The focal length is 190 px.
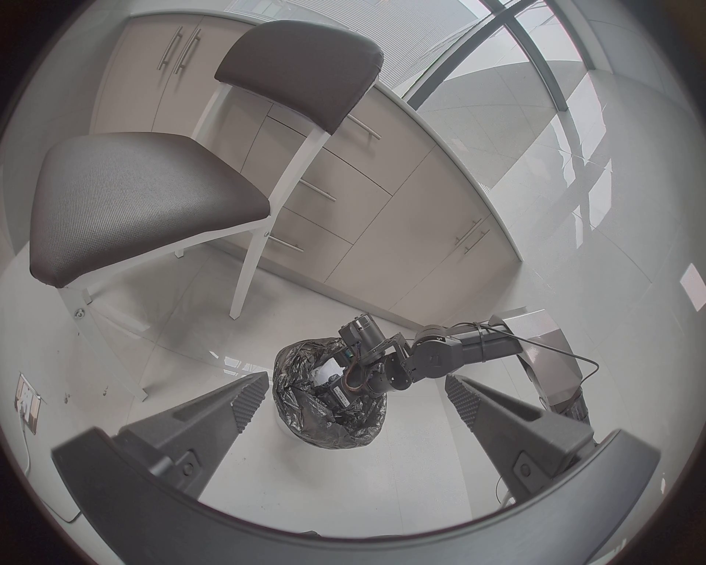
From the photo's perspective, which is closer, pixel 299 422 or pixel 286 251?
pixel 299 422

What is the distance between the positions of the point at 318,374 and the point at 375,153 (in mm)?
592

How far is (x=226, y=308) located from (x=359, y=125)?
0.703 m

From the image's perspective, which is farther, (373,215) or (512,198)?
(512,198)

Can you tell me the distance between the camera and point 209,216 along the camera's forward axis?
211mm

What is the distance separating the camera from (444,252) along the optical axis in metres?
0.760

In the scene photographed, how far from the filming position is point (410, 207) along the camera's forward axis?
0.614 meters

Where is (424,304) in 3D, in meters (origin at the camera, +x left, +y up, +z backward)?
(-0.377, -0.112, -0.985)

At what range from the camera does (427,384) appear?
0.960m

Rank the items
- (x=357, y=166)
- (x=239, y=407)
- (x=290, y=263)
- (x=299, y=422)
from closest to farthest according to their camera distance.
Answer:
(x=239, y=407) → (x=299, y=422) → (x=357, y=166) → (x=290, y=263)

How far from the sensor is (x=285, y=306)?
2.445 ft

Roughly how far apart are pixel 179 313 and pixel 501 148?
180.0cm

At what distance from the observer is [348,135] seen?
44.9 cm

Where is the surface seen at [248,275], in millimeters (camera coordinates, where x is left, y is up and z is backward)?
(275, 20, -454)

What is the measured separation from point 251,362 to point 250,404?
1.798 ft

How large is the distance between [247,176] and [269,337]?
530 mm

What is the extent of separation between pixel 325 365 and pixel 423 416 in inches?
28.77

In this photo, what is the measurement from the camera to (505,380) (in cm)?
68.1

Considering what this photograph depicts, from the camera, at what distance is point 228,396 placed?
0.204 feet

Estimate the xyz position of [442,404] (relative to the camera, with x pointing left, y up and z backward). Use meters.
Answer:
(-0.501, -0.684, -0.903)

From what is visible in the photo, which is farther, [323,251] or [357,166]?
[323,251]

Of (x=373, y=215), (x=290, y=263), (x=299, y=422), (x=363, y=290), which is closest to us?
(x=299, y=422)

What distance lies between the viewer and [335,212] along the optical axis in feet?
1.993
